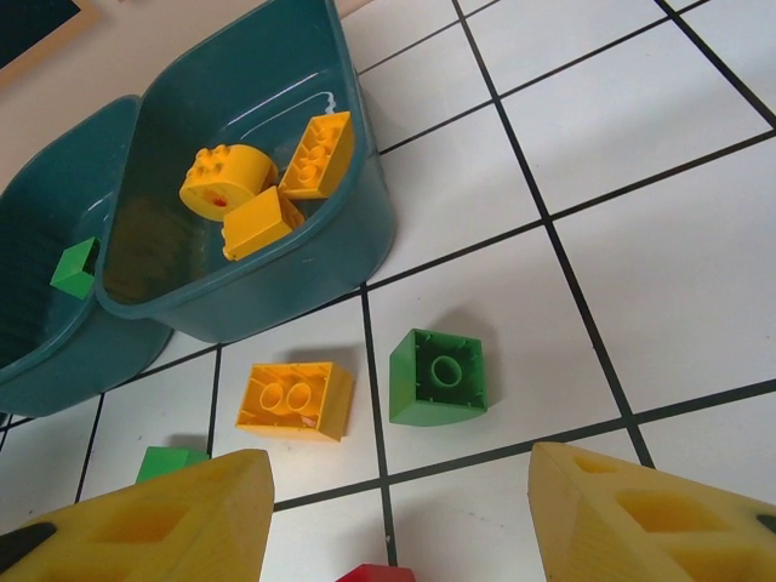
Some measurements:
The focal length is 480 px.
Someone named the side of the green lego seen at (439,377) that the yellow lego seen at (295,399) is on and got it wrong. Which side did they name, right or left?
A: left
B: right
B
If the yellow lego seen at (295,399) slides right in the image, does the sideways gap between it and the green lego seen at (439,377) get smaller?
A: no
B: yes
B
